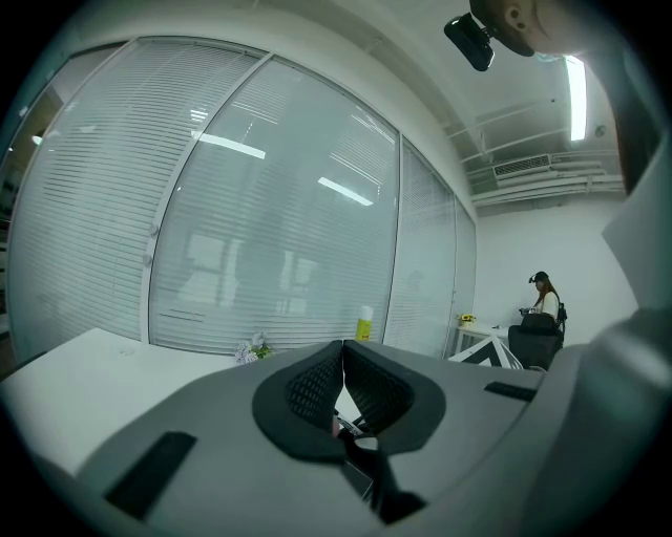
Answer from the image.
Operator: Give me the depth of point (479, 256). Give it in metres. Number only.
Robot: 2.09
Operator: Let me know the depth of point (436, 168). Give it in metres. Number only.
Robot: 1.31
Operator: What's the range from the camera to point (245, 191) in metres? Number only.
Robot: 0.50
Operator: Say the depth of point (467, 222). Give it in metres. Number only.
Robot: 1.86
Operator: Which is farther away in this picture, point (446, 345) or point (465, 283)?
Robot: point (465, 283)
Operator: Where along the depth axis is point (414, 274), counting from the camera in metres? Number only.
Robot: 1.03
